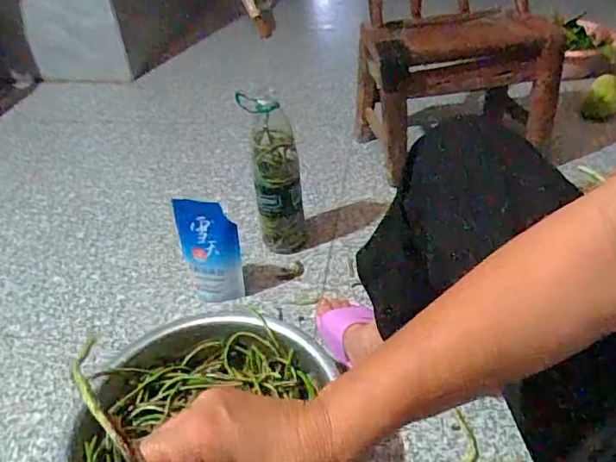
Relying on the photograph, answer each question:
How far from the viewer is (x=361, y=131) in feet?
4.357

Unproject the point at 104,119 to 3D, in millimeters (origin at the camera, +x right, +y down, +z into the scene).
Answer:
(-617, -339, 1572)

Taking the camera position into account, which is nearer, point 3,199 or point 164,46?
point 3,199

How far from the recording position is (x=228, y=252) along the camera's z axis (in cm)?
87.7

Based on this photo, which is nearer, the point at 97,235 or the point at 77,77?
the point at 97,235

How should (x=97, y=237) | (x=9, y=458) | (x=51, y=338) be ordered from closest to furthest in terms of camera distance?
(x=9, y=458)
(x=51, y=338)
(x=97, y=237)

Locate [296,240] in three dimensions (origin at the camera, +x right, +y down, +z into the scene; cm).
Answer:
(-2.3, 1.9, 101.3)

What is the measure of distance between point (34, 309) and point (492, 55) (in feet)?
3.356

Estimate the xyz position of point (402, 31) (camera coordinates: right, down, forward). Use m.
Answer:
(0.200, -0.423, 1.098)

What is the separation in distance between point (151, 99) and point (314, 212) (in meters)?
0.818

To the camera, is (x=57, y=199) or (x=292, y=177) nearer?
(x=292, y=177)

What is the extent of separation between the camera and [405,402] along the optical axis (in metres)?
0.292

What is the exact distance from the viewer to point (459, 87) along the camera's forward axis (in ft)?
3.686

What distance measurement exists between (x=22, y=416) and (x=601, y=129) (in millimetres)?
1440

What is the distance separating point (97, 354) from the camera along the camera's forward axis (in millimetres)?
871

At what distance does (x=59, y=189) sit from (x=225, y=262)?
0.642 metres

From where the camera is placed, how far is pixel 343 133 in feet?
4.662

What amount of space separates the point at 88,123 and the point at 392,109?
0.972 meters

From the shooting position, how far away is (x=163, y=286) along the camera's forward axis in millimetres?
981

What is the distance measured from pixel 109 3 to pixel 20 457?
1385mm

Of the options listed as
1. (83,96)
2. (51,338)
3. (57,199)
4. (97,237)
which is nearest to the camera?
(51,338)

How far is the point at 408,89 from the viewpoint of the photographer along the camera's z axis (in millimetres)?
1067

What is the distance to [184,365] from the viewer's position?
29.84 inches
